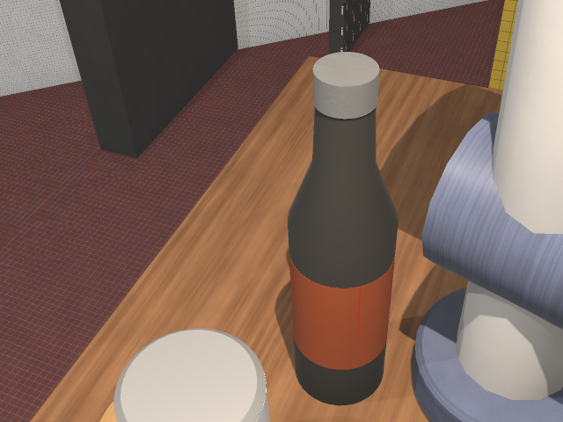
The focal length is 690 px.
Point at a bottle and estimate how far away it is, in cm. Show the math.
Pixel: (342, 239)
Opposite edges: (288, 228), (397, 228)
Size in pixels = 397 − 288 = 109 px
Real size ≈ 5.7 cm
Depth = focal length × real size ÷ size in pixels = 690 × 5.7 ÷ 109 = 36.1 cm
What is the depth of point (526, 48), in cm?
26.9
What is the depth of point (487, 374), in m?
0.400
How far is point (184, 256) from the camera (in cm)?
55.0
